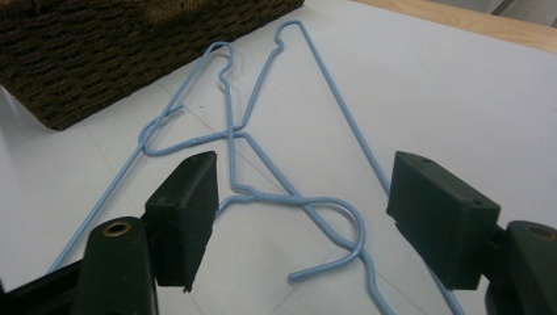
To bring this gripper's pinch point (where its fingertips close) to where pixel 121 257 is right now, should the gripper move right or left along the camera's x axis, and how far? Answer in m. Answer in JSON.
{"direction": "left", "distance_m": 0.040}

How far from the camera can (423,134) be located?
23.7 cm

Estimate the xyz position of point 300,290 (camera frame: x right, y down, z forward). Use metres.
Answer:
(0.013, 0.080, 0.169)

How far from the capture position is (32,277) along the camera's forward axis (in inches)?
7.72

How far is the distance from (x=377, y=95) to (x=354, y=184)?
4.30 inches

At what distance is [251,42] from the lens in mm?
373

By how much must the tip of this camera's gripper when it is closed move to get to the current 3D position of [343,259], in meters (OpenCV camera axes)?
(0.032, 0.057, 0.064)

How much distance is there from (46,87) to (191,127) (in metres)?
0.143

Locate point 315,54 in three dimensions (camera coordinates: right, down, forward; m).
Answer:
(0.044, -0.120, 0.332)

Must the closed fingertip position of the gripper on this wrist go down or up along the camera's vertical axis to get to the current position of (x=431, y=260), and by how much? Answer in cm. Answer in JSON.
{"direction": "down", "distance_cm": 2.3}

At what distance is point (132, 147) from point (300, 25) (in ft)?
0.866

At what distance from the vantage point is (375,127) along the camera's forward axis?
249mm

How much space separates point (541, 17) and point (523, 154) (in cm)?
180.8

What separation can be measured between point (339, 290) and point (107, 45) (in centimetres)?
31.1

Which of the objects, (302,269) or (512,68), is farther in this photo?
(512,68)

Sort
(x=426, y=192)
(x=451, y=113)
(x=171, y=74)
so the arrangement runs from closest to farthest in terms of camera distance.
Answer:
(x=426, y=192)
(x=451, y=113)
(x=171, y=74)

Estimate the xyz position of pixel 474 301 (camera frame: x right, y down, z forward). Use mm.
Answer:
(107, 79, 154)

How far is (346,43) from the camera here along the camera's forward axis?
0.343 m

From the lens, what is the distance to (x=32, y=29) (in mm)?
244

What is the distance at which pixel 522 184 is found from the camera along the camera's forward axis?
19.6 centimetres

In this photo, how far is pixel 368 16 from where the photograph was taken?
38.0 cm

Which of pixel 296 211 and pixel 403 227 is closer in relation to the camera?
pixel 403 227

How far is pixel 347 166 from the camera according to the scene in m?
0.225

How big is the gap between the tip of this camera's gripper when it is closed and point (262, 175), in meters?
0.120

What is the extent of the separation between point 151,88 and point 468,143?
0.323m

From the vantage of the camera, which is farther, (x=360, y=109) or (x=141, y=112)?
(x=141, y=112)

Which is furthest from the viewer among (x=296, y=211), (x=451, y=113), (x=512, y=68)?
(x=512, y=68)
